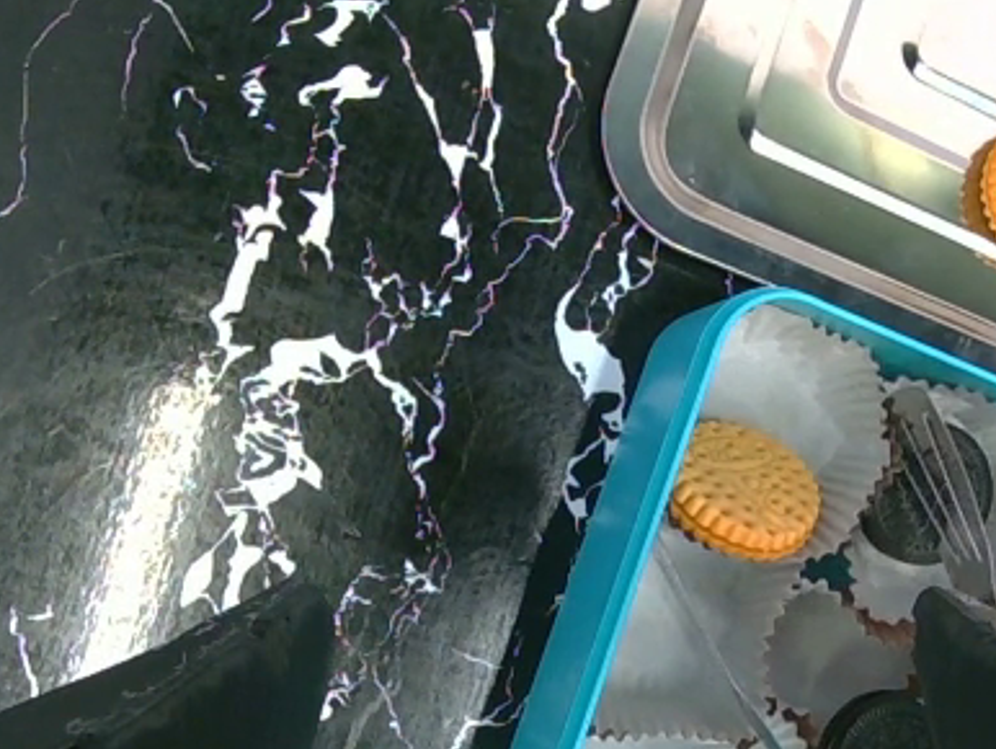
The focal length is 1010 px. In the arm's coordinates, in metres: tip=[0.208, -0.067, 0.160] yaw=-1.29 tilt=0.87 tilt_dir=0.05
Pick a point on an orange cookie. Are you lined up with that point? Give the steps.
Orange cookie: at (744, 497)
Where the gripper would land if it went straight down: (500, 529)
Gap right in the picture ≈ 0.065 m
Gap up in the picture ≈ 0.012 m
Picture right, in the arm's axes = (cos(yaw), sin(yaw)) = (cos(-1.29), sin(-1.29)) = (0.277, -0.961)
Picture up, in the arm's axes = (-sin(yaw), cos(yaw)) = (0.961, 0.277)
Move = gap right × picture right + gap up × picture up = 0.065 × (0.277, -0.961) + 0.012 × (0.961, 0.277) = (0.030, -0.059) m
Goal = tip + move = (0.208, -0.067) + (0.030, -0.059) = (0.238, -0.126) m
Length of the move = √(0.030² + (-0.059)²) = 0.066 m
Lined up (within 0.02 m)? 0.066 ≥ 0.02, so no
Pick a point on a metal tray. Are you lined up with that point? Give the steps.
Metal tray: at (857, 11)
Where the gripper would land if it went straight down: (500, 529)
Gap right in the picture ≈ 0.111 m
Gap up in the picture ≈ 0.164 m
Picture right, in the arm's axes = (cos(yaw), sin(yaw)) = (cos(-1.29), sin(-1.29)) = (0.277, -0.961)
Picture up, in the arm's axes = (-sin(yaw), cos(yaw)) = (0.961, 0.277)
Move = gap right × picture right + gap up × picture up = 0.111 × (0.277, -0.961) + 0.164 × (0.961, 0.277) = (0.188, -0.061) m
Goal = tip + move = (0.208, -0.067) + (0.188, -0.061) = (0.396, -0.128) m
Length of the move = √(0.188² + (-0.061)²) = 0.198 m
Lined up (within 0.02 m)? 0.198 ≥ 0.02, so no
